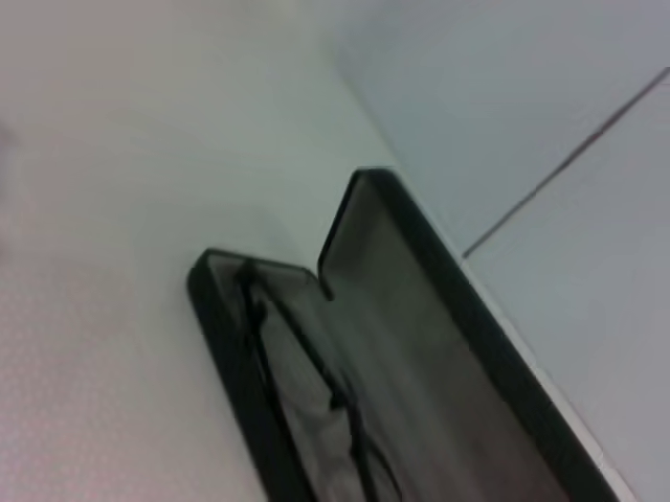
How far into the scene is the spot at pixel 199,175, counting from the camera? approximately 298 mm
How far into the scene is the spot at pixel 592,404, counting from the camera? approximately 432 mm
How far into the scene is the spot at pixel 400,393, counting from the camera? approximately 247 mm
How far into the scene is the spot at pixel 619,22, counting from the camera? approximately 428 mm
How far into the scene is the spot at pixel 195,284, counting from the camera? approximately 236 mm
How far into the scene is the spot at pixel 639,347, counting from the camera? approximately 422 mm
